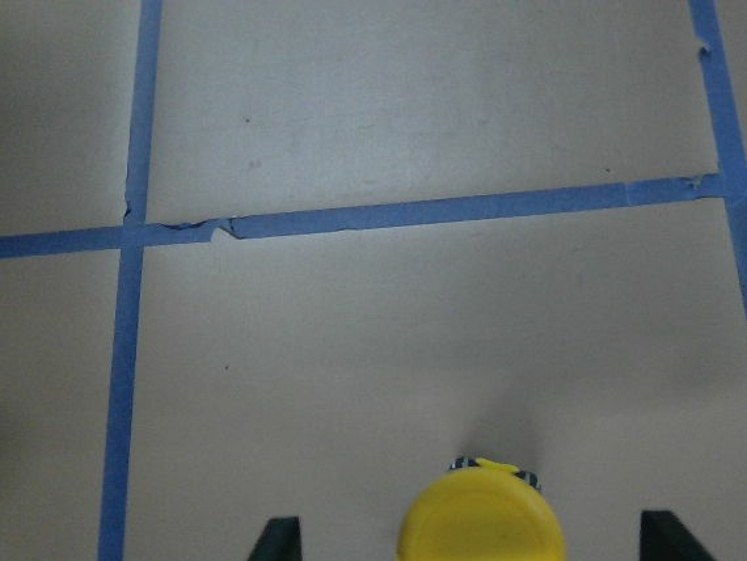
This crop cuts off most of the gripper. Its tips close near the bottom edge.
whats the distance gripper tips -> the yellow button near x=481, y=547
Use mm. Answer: 26 mm
